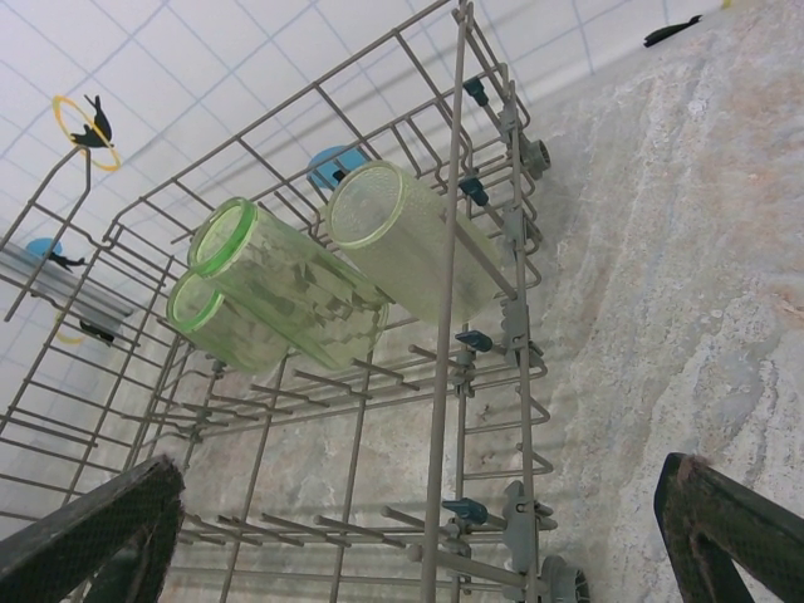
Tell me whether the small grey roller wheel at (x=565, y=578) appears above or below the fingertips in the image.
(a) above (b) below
b
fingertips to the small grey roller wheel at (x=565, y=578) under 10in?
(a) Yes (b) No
a
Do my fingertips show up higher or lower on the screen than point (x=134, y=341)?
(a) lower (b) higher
a
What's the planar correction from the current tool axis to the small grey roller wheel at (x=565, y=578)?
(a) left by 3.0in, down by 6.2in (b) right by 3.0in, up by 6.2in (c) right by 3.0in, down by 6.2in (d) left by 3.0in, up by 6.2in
c
